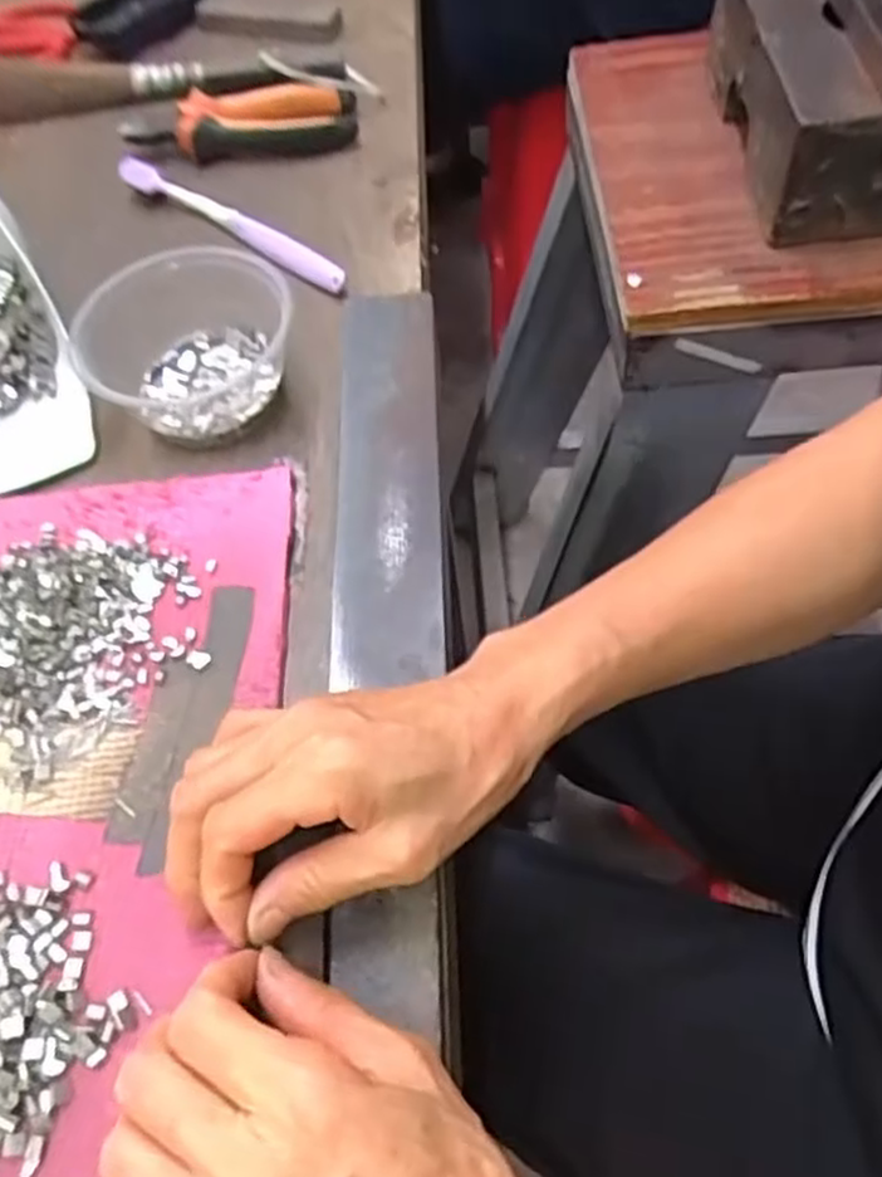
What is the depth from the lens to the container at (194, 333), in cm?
44.7
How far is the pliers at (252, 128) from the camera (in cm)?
57.0
